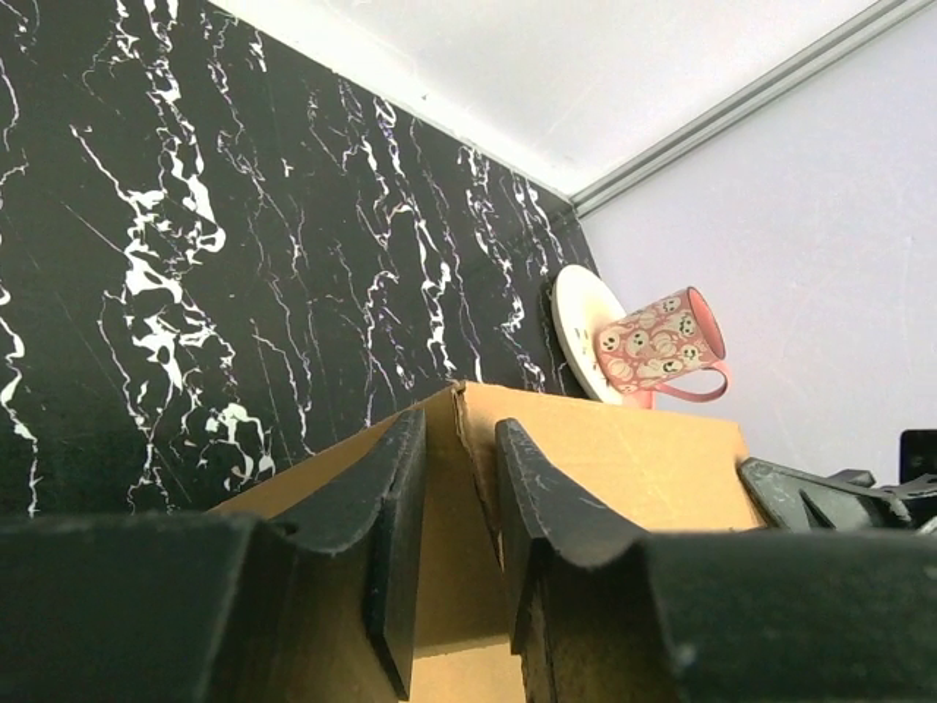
How far left or right should I steer the arm to line up with the box near x=646, y=469? Answer in cm. Count left as positive.
-6.8
Distance from the jaw tips to the box near x=646, y=469 along the approach axis? Answer in cm.
2.6
